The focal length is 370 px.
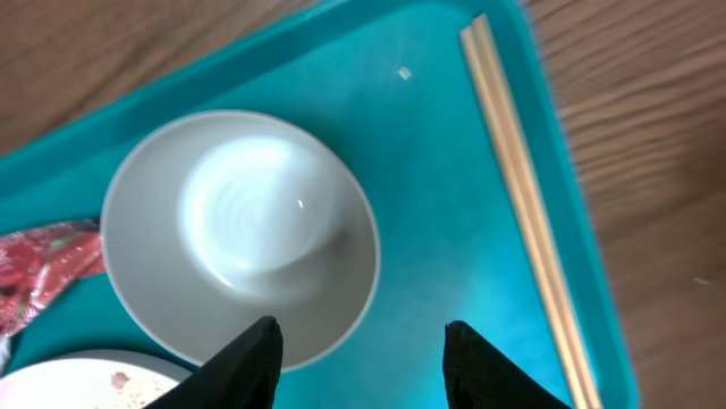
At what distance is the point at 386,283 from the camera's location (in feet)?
0.702

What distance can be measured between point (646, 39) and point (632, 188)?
7.6 centimetres

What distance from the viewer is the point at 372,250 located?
6.93 inches

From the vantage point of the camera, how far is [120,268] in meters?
0.164

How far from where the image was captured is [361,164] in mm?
196

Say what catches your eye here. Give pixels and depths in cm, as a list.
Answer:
- teal tray [454, 205]: 20.1 cm

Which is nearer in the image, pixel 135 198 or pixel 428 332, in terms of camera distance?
pixel 135 198

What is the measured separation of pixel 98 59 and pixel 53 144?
0.048m

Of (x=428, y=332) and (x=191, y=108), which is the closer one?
(x=191, y=108)

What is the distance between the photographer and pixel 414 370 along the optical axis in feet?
0.750

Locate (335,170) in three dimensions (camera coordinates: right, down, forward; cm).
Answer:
(-1.5, -1.7, 18.7)

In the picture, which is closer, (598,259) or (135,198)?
(135,198)

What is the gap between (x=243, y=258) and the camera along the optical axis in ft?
0.684

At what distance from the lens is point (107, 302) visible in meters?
0.218

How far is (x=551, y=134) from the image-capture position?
6.93 inches

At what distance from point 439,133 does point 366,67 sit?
50 mm

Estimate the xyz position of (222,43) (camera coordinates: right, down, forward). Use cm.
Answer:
(-7.1, -8.1, 18.3)

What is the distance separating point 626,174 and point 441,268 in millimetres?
112
